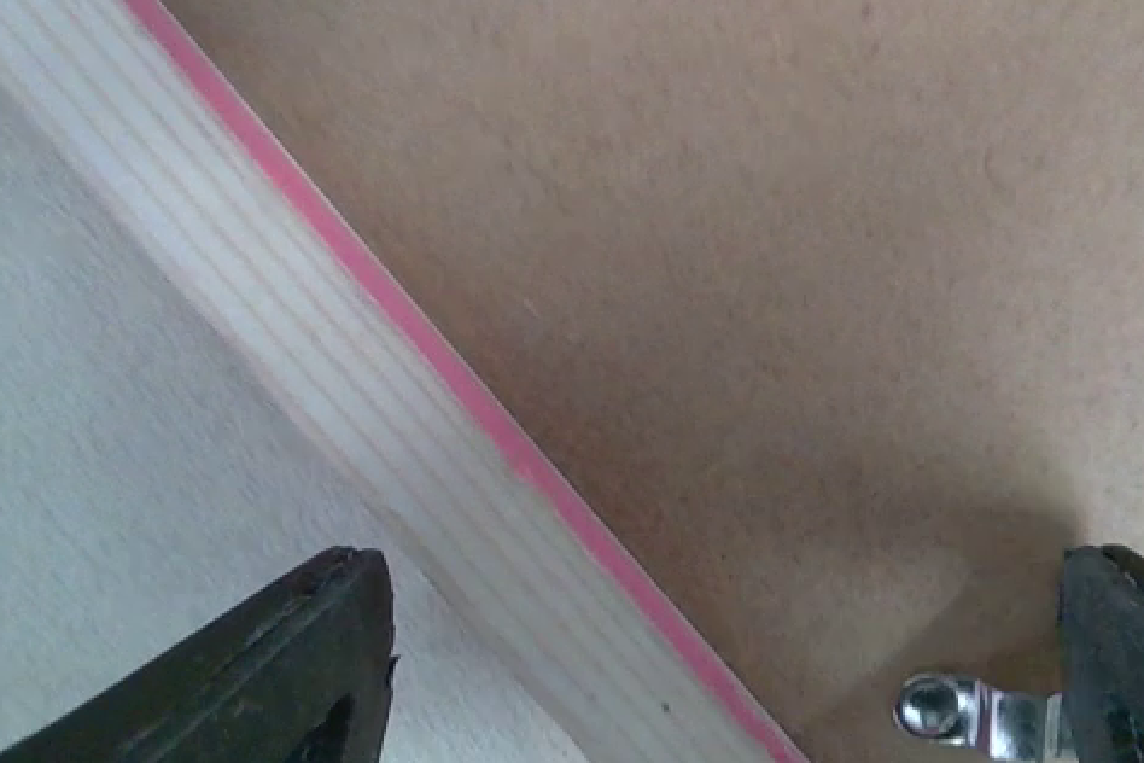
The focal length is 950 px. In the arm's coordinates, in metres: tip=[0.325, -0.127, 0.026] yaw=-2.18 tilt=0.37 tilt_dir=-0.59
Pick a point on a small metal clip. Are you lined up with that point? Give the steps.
Small metal clip: at (961, 718)
Spot straight below the gripper: (724, 569)
Gap right in the picture ~ 0.026 m
Gap up in the picture ~ -0.017 m
Picture right, in the arm's axes = (cos(yaw), sin(yaw)) = (cos(-2.18), sin(-2.18)) = (-0.572, -0.820)
Picture up, in the arm's axes = (-sin(yaw), cos(yaw)) = (0.820, -0.572)
Move = gap right * picture right + gap up * picture up = 0.026 * (-0.572, -0.820) + (-0.017) * (0.820, -0.572) = (-0.029, -0.012) m
Goal = tip + move = (0.325, -0.127) + (-0.029, -0.012) = (0.296, -0.139) m
Length of the move = sqrt((-0.029)**2 + (-0.012)**2) = 0.031 m
Lined up (within 0.02 m)? 0.031 >= 0.02, so no
